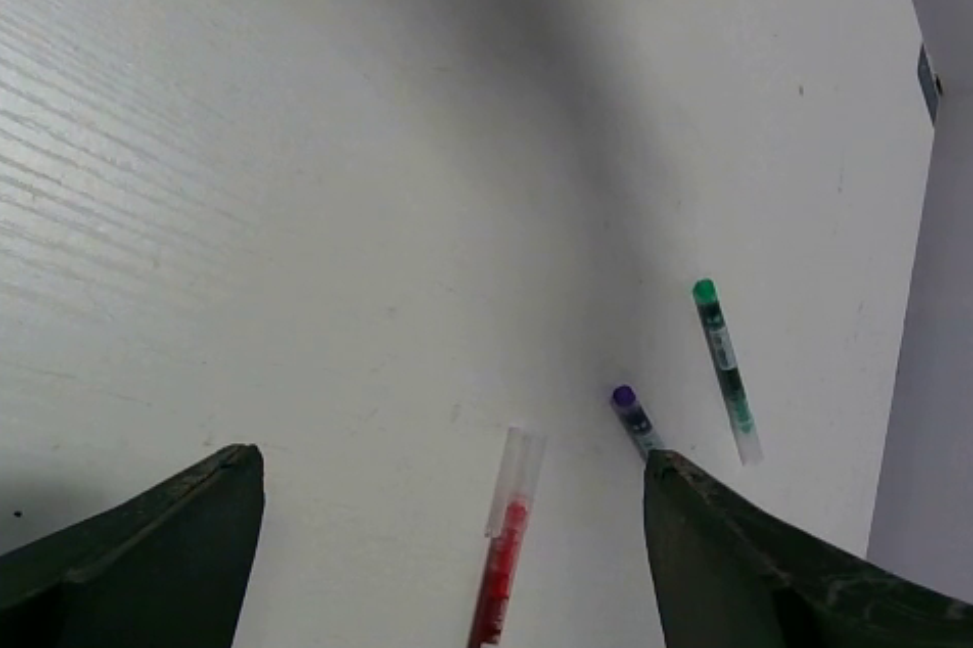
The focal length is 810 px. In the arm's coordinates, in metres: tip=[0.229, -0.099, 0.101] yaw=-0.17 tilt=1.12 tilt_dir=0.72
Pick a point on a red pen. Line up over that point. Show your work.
Red pen: pixel (522, 458)
Where the gripper would land: (175, 415)
Gap right in the image ≈ 0.146 m
Gap up in the image ≈ -0.036 m
Image right, in the arm's axes = (cos(yaw), sin(yaw)) = (cos(-0.17), sin(-0.17)) = (0.986, -0.169)
Image up, in the arm's axes = (-sin(yaw), cos(yaw)) = (0.169, 0.986)
Move = gap right · image right + gap up · image up = 0.146 · (0.986, -0.169) + (-0.036) · (0.169, 0.986) = (0.138, -0.060) m
Goal = tip + move = (0.229, -0.099) + (0.138, -0.060) = (0.367, -0.159) m
Distance to move = √(0.138² + (-0.060)²) = 0.150 m
Lined up to begin with (within 0.02 m)? 0.150 ≥ 0.02, so no
